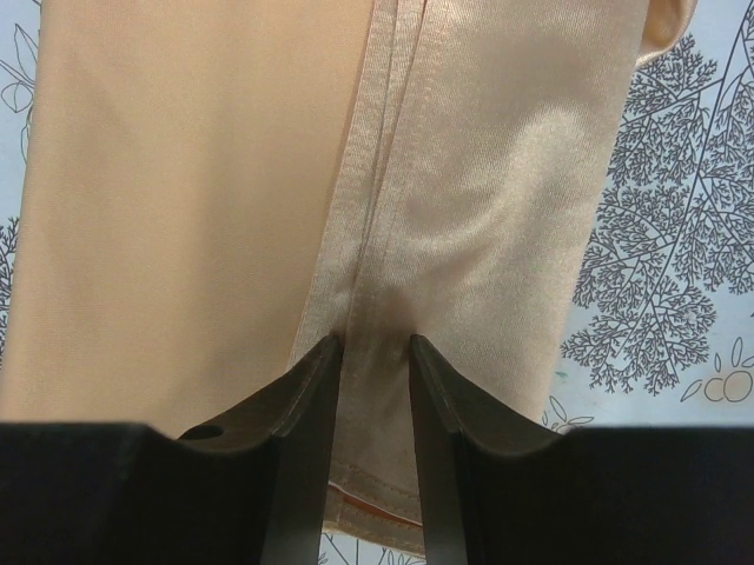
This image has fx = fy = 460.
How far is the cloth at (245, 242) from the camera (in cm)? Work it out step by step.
True span ≈ 17.5 cm
Edge pixels: (22, 218), (575, 279)
Span in pixels = √((575 - 22)² + (279 - 218)²) = 556 px
Depth = focal length · true span / span in pixels = 460 · 17.5 / 556 = 14.5 cm
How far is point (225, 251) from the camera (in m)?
0.146
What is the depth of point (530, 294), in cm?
14.6
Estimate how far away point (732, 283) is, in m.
0.151
